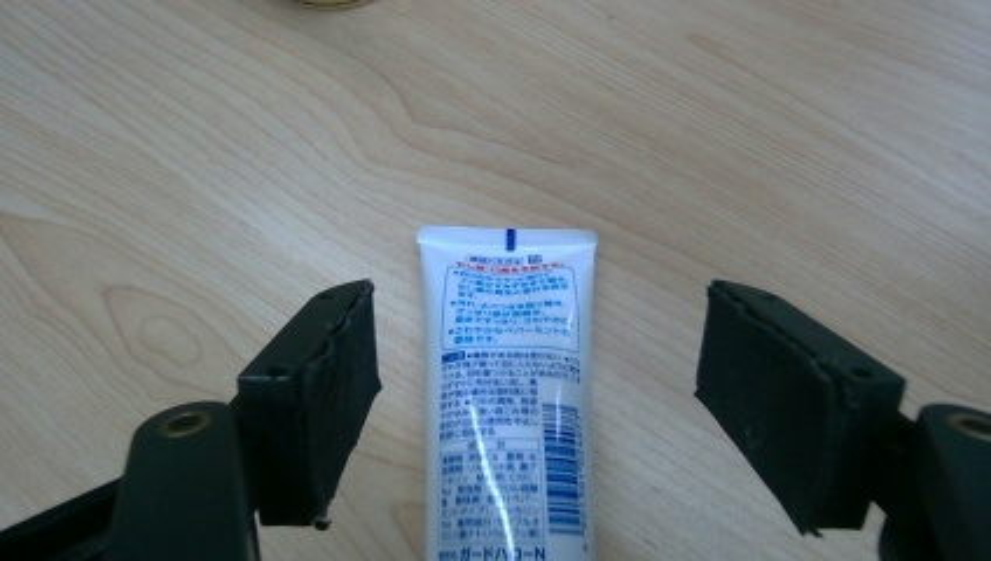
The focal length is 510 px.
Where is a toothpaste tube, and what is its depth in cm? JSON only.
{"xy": [508, 276], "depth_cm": 16.3}
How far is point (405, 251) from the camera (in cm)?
18.3
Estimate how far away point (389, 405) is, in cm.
16.2
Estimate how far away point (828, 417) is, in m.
0.065
